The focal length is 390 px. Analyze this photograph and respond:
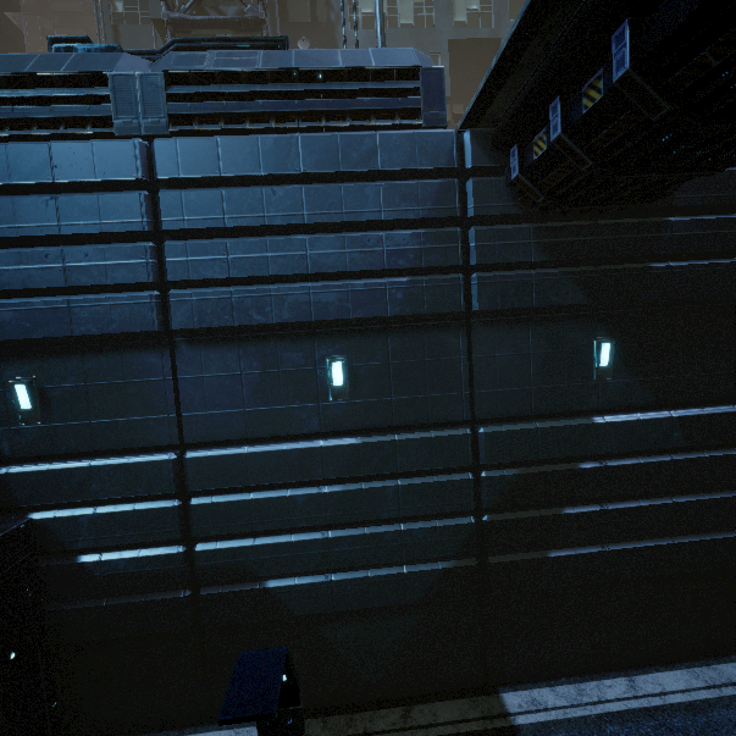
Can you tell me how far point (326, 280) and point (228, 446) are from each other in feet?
12.9

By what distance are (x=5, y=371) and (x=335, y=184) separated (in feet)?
24.0

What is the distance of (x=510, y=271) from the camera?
7999 mm

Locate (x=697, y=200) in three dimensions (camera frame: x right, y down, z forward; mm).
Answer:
(6827, -3463, 8156)

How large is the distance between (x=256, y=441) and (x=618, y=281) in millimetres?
8211

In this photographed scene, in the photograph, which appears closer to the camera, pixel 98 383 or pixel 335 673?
pixel 98 383

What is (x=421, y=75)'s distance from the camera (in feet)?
25.9

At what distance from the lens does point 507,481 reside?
8.19 m

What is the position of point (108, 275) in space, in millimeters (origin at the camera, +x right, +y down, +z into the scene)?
(-4890, -1742, 7334)

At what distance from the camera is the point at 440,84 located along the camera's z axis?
794 cm

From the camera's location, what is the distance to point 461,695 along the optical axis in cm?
855

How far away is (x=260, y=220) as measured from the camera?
295 inches

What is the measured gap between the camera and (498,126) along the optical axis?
24.1ft

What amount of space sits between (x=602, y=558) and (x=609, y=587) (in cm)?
91

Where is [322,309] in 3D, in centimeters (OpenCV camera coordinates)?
(-89, -115, 768)

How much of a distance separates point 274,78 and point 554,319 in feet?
24.7

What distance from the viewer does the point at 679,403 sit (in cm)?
885

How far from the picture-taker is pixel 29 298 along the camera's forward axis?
288 inches

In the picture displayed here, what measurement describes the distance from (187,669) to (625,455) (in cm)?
1041

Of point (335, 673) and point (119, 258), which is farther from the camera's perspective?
point (335, 673)
